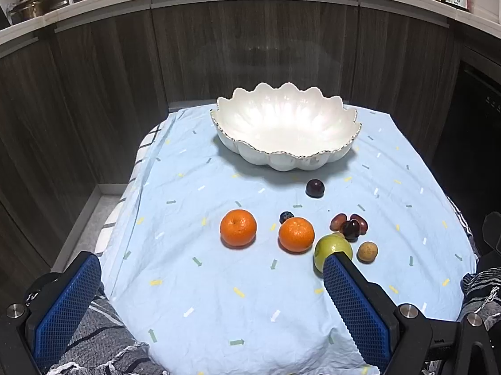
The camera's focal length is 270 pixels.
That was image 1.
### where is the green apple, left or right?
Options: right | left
right

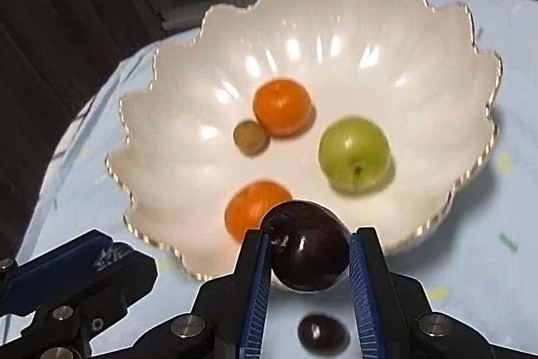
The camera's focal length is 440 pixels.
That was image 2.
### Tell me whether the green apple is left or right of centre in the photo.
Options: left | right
right

